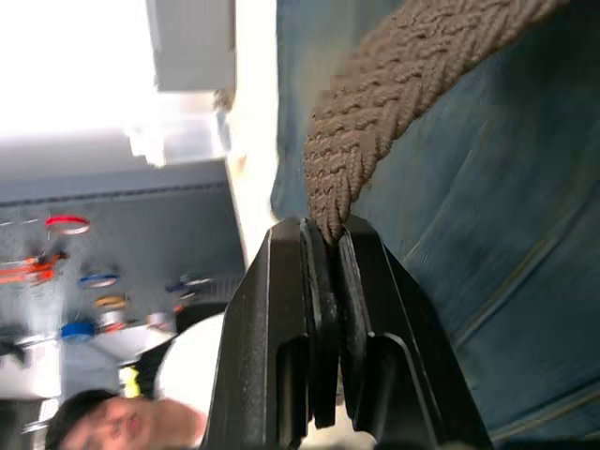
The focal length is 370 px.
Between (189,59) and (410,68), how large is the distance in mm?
545

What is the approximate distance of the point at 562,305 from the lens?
0.114 meters

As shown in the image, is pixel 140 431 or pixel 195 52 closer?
pixel 195 52

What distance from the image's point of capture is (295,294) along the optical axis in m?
0.061

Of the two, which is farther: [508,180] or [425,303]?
[508,180]

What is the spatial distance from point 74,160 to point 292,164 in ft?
2.254

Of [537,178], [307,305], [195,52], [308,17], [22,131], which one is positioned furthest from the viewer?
[22,131]

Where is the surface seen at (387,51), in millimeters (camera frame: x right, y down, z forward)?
(17, -33, 71)

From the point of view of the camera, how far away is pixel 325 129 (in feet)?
0.252

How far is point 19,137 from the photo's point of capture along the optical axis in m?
0.771

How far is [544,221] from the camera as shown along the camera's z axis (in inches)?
4.55

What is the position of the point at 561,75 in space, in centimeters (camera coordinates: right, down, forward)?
(7.5, -4.1, 10.4)

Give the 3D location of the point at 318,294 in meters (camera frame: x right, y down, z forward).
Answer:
(0.003, 0.013, 0.063)

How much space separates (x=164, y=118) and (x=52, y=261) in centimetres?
66.4

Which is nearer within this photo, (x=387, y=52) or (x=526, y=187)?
(x=387, y=52)

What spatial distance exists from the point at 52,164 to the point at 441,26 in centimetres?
95.8

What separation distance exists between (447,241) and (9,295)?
1.238 meters

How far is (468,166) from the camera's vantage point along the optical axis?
5.67 inches

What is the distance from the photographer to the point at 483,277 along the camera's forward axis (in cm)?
14.3

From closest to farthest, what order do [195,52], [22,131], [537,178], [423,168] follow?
[537,178], [423,168], [195,52], [22,131]

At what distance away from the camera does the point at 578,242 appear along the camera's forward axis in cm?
10.6

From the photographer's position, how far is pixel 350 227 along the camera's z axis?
0.075 m

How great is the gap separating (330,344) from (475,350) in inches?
4.85
